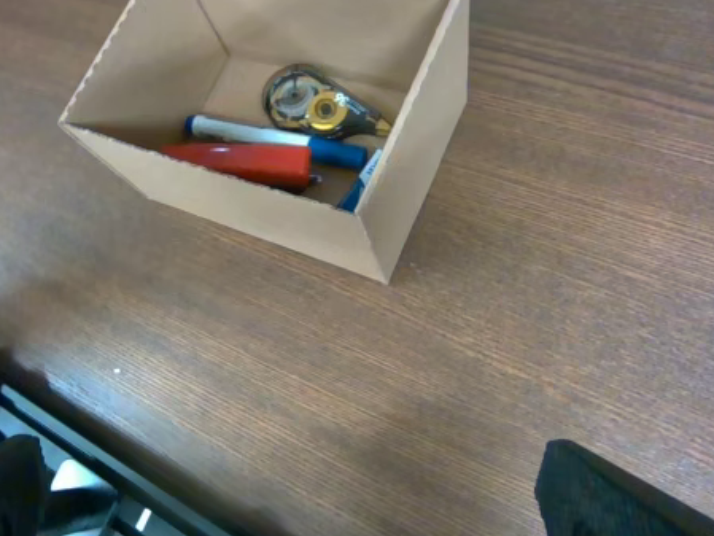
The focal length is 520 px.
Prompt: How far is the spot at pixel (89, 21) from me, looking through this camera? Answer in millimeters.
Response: 444 mm

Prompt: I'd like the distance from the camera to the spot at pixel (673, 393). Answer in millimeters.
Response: 274 mm

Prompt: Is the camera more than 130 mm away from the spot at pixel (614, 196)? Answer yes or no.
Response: yes

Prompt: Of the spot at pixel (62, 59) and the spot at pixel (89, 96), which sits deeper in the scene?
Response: the spot at pixel (62, 59)

